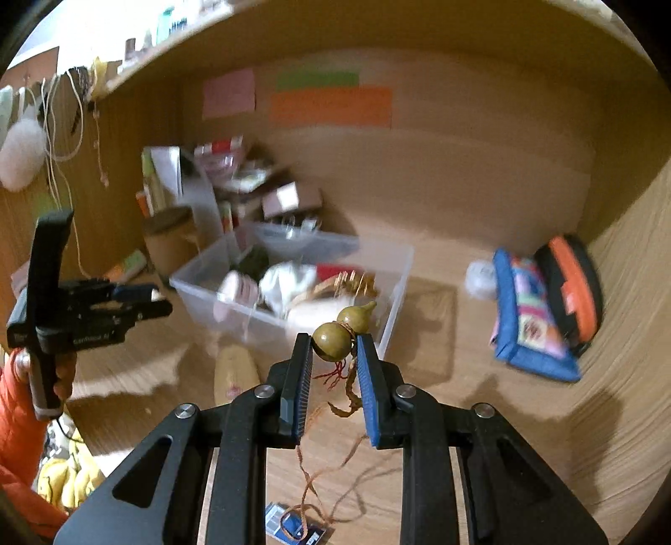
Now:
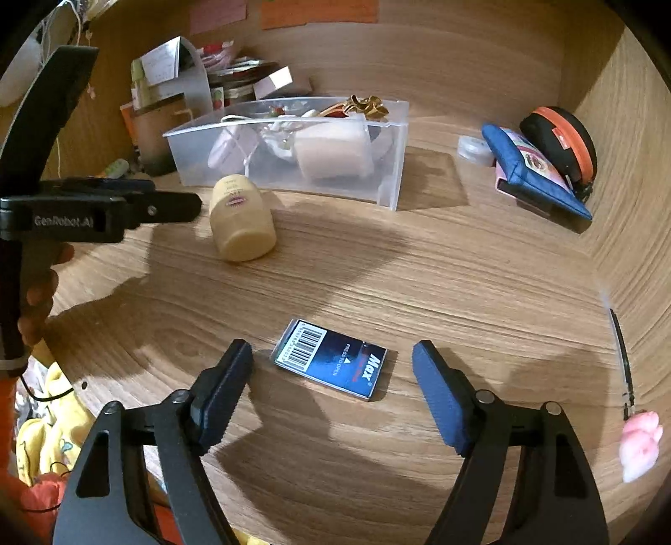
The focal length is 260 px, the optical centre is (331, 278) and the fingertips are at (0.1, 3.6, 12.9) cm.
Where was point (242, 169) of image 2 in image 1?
[243, 333]
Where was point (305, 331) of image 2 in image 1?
[277, 511]
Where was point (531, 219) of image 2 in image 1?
[516, 382]
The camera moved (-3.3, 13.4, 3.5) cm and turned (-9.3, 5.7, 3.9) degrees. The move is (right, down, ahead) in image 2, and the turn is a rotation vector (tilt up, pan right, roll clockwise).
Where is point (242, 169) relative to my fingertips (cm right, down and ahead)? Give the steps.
Match in image 1: (243, 333)
Lens distortion: too large to triangulate
Estimated depth ≈ 23.3 cm
Right of the camera ≈ -8.9 cm
Down from the camera ≈ -11.0 cm
From the fingertips = (right, down, depth) - fingertips = (-8.9, -11.0, 23.3) - (0.1, 3.6, 12.9) = (-9.0, -14.6, 10.4) cm
Between the fingers? no
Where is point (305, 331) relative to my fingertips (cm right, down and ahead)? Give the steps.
Match in image 1: (277, 511)
Lens distortion: too large to triangulate
Estimated depth ≈ 12.5 cm
Right of the camera = (x - centre x) * depth / focal length = (305 - 331) * 12.5 / 260 = -1.2 cm
Down from the camera = (y - centre y) * depth / focal length = (331 - 278) * 12.5 / 260 = 2.5 cm
From the fingertips = (right, down, depth) - fingertips = (-1.2, 2.5, 12.5) - (0.1, 3.6, 12.9) = (-1.3, -1.1, -0.4) cm
Between the fingers? maybe
